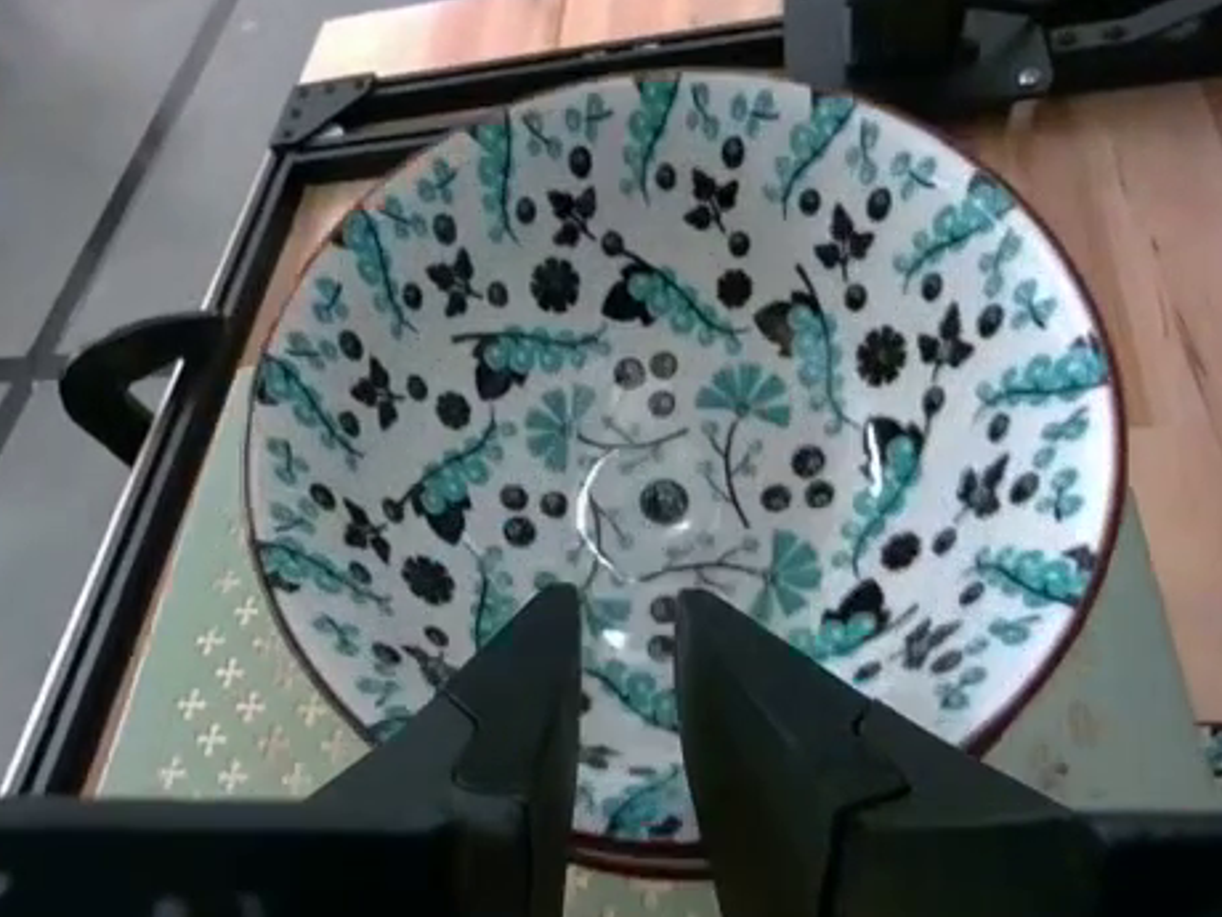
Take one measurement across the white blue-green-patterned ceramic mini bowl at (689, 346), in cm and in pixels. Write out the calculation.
Real size ≈ 12.2 cm
Edges: (279, 616), (1078, 288)
Size in the image = √((1078 - 279)² + (616 - 288)²) = 864 px
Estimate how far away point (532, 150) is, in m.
0.15
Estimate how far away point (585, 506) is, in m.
0.16
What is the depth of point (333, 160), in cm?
52.0
